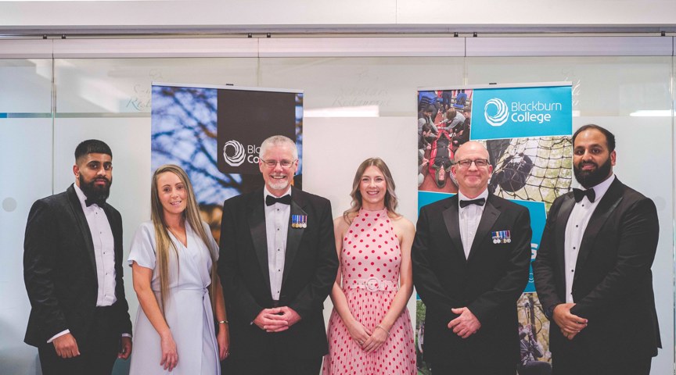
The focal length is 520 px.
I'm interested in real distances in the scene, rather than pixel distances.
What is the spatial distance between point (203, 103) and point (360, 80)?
1.61m

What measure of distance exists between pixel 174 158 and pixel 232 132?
0.47 m

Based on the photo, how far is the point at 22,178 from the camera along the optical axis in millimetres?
4910

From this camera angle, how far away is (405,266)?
11.1 feet

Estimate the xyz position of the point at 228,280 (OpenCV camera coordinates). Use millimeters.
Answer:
(-673, 572, 3156)

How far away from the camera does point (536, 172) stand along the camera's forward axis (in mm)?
3834

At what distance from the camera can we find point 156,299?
310 cm

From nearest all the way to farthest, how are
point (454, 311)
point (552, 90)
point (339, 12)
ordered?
point (454, 311), point (552, 90), point (339, 12)

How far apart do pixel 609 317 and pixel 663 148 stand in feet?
8.53

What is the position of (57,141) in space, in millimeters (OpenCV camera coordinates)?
(-2660, -441, 4891)

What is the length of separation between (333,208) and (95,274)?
217 cm

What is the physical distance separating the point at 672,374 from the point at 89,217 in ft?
17.0

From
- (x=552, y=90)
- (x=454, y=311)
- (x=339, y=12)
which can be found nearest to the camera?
(x=454, y=311)

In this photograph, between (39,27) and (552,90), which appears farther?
(39,27)

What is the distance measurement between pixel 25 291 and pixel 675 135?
6.26 meters

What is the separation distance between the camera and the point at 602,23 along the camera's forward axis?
15.1 feet

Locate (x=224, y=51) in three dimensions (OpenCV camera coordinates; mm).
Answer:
(-1069, -1275, 4844)

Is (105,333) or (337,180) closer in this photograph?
(105,333)

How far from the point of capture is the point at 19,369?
4.80 metres

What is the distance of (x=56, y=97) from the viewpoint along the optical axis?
193 inches

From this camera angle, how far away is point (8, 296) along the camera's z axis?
16.0ft

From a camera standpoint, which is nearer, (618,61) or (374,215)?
(374,215)

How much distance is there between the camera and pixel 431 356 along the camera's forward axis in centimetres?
313
